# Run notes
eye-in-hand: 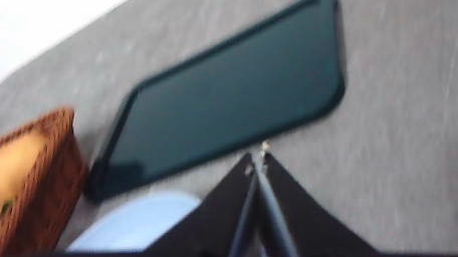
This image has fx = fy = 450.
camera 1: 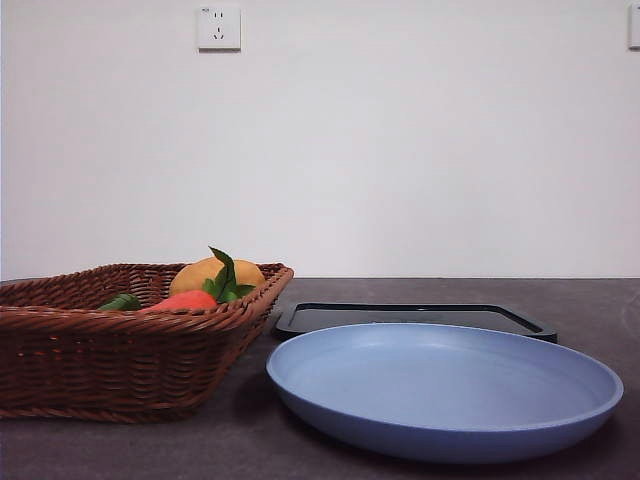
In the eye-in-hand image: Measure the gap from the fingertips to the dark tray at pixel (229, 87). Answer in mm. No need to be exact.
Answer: From the fingertips, the distance to the dark tray at pixel (229, 87) comes to 285 mm.
